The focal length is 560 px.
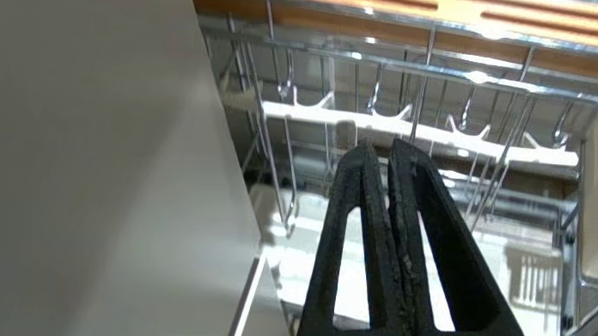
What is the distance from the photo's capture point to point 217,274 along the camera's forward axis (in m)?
0.37

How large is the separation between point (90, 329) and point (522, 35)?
14.10 inches

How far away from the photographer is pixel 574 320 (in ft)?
2.43

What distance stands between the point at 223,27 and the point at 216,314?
26.1 cm

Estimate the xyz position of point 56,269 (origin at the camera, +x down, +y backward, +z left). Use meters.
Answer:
(0.035, -0.199, 0.085)

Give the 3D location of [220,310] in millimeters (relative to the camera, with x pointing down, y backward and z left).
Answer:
(97, -382, 53)

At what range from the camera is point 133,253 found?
0.25 meters

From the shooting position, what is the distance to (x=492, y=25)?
1.397 ft

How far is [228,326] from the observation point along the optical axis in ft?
1.34

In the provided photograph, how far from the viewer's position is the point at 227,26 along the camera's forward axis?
1.668 feet

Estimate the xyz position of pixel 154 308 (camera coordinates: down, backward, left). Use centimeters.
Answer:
(7.0, -28.2, 7.2)

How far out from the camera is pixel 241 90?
528mm

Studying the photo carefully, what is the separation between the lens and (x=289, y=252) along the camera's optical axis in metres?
0.78

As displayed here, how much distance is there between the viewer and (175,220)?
292 millimetres
